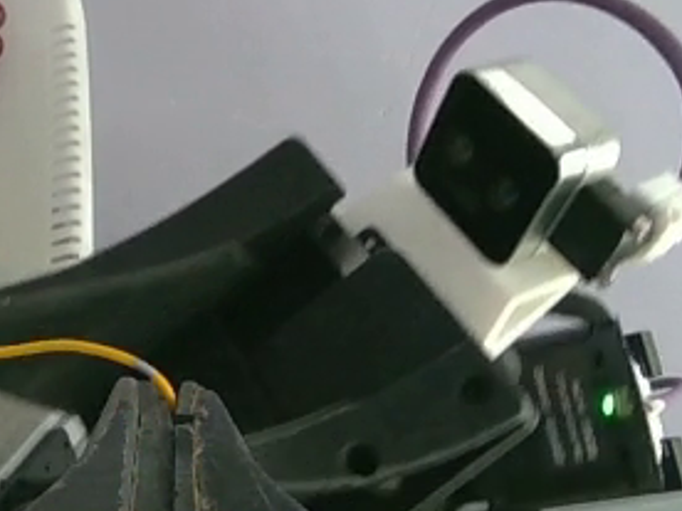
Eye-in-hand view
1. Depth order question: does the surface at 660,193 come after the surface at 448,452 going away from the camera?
Yes
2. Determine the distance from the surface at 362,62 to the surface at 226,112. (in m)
0.130 metres
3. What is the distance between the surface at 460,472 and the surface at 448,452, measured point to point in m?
0.013 metres
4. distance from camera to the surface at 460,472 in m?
0.235 metres
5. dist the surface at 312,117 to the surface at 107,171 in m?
0.204 metres
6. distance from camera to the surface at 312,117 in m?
0.881 metres
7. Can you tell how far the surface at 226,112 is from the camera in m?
0.887 metres
